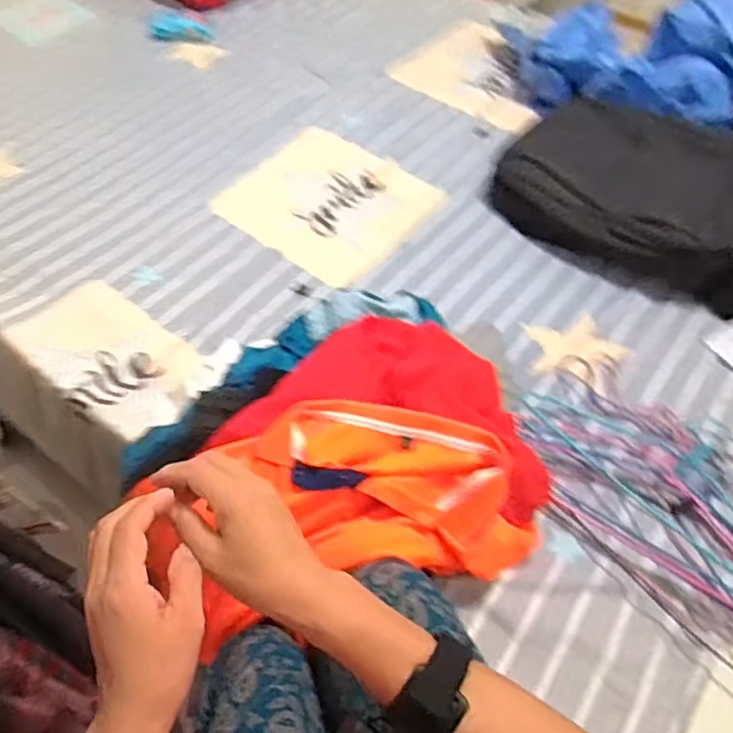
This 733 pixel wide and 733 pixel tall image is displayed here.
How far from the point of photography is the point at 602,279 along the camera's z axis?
1149 mm

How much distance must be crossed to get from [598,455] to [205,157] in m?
0.882

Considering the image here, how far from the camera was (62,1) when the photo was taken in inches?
61.25

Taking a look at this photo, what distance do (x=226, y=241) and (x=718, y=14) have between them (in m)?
1.007

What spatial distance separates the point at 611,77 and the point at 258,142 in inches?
26.54

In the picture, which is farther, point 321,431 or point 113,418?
point 113,418

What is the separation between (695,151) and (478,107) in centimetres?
46.0

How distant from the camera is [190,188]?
116.0 centimetres

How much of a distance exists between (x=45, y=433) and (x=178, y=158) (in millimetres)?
596

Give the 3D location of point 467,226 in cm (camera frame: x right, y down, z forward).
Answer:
(16.8, -24.6, 118.7)

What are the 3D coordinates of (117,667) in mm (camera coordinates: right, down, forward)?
(-143, 172, 330)

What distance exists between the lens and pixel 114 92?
138.1 centimetres

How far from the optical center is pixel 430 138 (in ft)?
4.430

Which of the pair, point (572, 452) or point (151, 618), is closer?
point (151, 618)

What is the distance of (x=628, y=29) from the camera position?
89.99 inches

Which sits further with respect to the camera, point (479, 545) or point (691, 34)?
point (691, 34)

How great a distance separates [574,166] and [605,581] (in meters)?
0.765

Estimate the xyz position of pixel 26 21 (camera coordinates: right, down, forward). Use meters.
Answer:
(-0.870, -0.871, 1.510)

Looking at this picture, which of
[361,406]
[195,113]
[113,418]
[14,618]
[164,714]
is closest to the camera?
[164,714]

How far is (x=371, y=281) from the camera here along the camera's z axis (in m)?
1.091

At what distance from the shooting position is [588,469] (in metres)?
0.898

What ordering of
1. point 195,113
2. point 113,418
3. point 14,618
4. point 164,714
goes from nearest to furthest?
point 164,714 < point 14,618 < point 113,418 < point 195,113

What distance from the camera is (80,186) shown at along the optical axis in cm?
113.1
